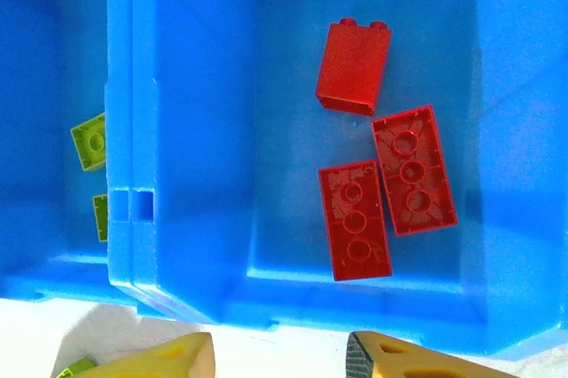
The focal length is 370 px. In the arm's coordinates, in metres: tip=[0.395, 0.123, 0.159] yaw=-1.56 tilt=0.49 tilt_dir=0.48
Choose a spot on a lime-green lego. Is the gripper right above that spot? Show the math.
Lime-green lego: pixel (88, 135)
Where the gripper would land: (329, 271)
Gap right in the picture ≈ -0.171 m
Gap up in the picture ≈ 0.089 m
Picture right, in the arm's axes = (cos(yaw), sin(yaw)) = (cos(-1.56), sin(-1.56)) = (0.011, -1.000)
Picture up, in the arm's axes = (-sin(yaw), cos(yaw)) = (1.000, 0.011)
Move = gap right × picture right + gap up × picture up = -0.171 × (0.011, -1.000) + 0.089 × (1.000, 0.011) = (0.087, 0.172) m
New position = tip + move = (0.395, 0.123) + (0.087, 0.172) = (0.482, 0.295) m
Distance to move = √(0.087² + 0.172²) = 0.193 m
Lined up (within 0.02 m)? 0.193 ≥ 0.02, so no
